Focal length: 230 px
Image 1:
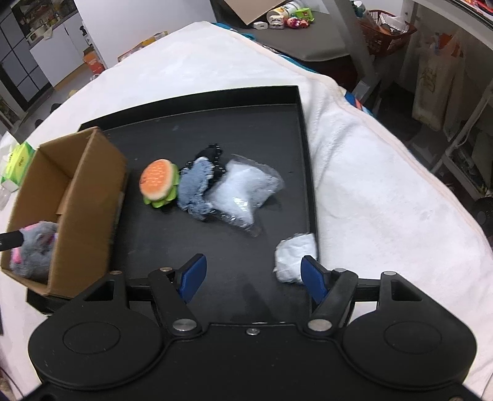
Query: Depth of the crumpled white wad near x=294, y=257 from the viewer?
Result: 192 mm.
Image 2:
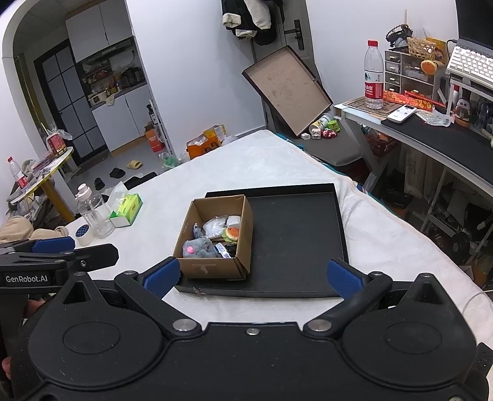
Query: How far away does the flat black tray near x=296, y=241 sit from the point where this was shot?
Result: About 577 mm.
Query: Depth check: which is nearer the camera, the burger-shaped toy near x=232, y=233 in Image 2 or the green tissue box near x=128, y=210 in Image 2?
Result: The burger-shaped toy is in front.
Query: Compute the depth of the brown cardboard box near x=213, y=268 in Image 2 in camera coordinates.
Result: It's about 485 mm away.
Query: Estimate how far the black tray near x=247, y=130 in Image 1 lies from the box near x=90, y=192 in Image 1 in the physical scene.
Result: Roughly 218 mm in a straight line.
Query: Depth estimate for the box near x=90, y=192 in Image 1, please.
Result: I'd estimate 209 mm.
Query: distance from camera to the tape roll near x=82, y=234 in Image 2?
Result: I'd estimate 741 mm.
